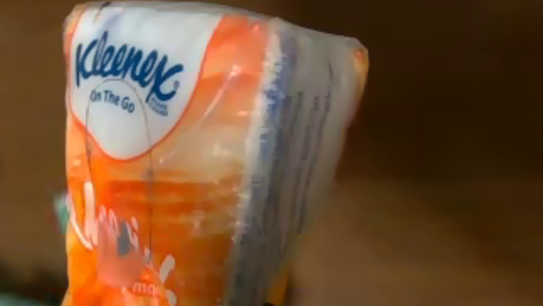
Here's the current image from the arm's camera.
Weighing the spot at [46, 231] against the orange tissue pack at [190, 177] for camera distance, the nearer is the orange tissue pack at [190, 177].
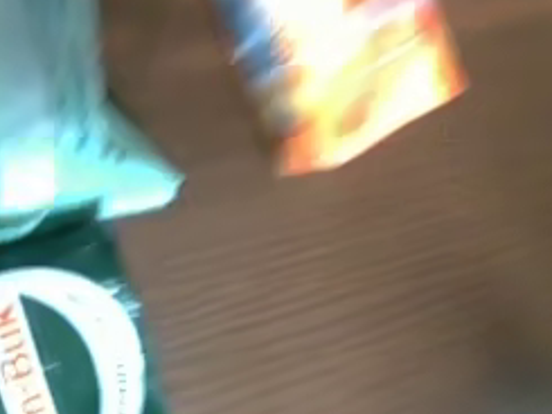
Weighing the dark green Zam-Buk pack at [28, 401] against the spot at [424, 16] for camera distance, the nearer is the dark green Zam-Buk pack at [28, 401].
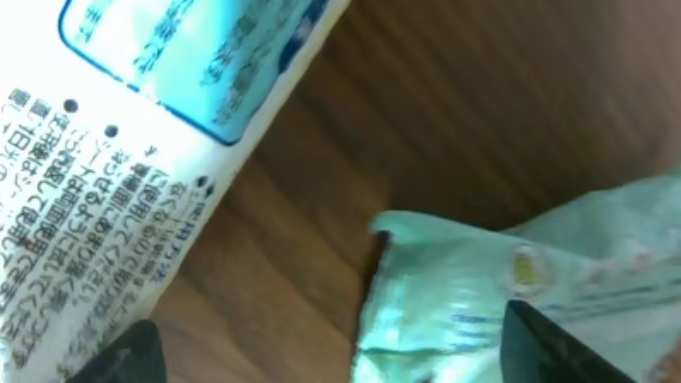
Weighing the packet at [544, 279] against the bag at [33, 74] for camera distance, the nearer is the bag.
